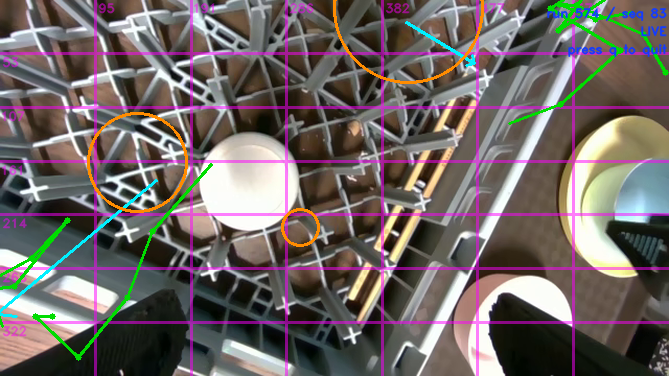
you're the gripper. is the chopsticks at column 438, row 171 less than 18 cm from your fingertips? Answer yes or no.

no

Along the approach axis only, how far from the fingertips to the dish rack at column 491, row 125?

Close to 22.6 cm.

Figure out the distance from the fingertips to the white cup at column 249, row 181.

About 11.9 cm straight-line.

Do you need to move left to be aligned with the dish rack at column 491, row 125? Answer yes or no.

no

